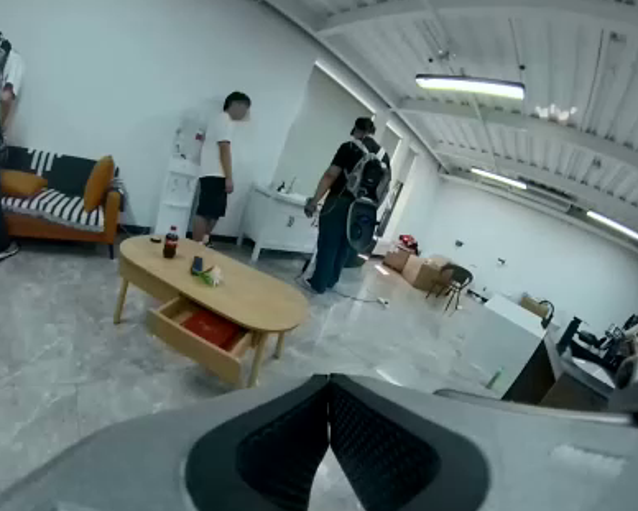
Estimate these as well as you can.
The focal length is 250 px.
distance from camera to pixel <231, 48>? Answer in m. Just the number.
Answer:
2.03
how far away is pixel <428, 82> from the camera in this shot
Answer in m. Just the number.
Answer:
2.29
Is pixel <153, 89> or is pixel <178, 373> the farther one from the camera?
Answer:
pixel <153, 89>
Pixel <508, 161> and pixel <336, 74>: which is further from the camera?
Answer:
pixel <508, 161>
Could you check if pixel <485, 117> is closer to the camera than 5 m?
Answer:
Yep
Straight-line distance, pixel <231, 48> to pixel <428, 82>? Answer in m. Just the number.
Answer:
2.13
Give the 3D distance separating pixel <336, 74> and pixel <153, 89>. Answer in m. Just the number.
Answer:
2.33
